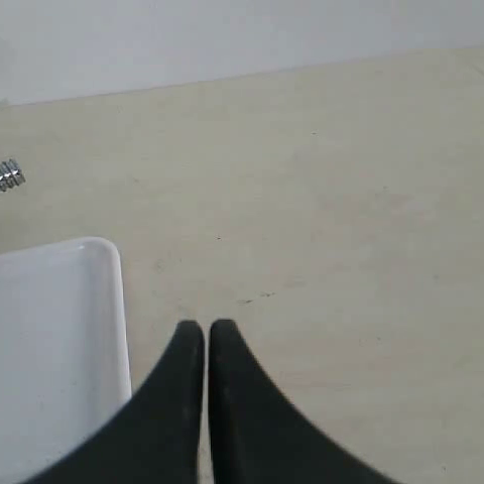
side offset the white tray at pixel 24,373 (centimetres): 11.7 to the left
the white tray at pixel 24,373 z distance from camera (centimetres): 31.8
vertical aim offset for the white tray at pixel 24,373, gripper frame (centimetres): 13.0 down
